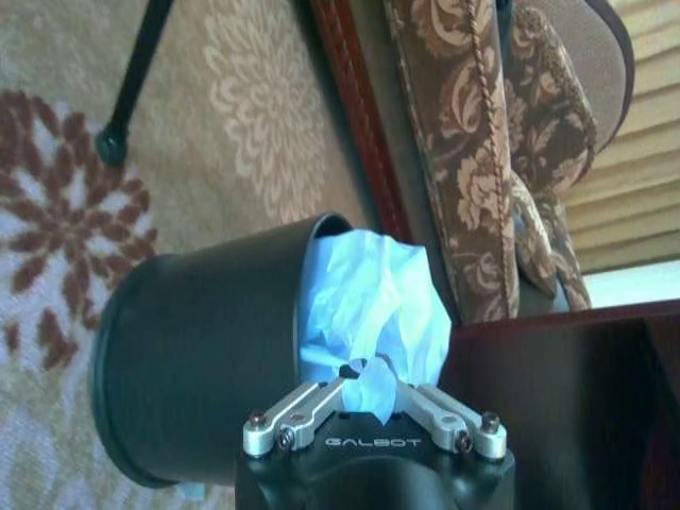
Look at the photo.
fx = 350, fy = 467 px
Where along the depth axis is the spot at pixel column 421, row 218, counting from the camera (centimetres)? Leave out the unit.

106.8

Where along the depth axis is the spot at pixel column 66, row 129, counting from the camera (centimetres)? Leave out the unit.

37.6

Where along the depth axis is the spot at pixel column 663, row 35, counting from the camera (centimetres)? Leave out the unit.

201.1

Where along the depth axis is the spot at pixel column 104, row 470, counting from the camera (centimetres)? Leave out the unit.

37.1

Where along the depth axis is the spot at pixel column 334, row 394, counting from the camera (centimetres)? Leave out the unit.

15.9

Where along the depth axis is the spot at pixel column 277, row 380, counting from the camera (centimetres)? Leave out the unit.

28.3

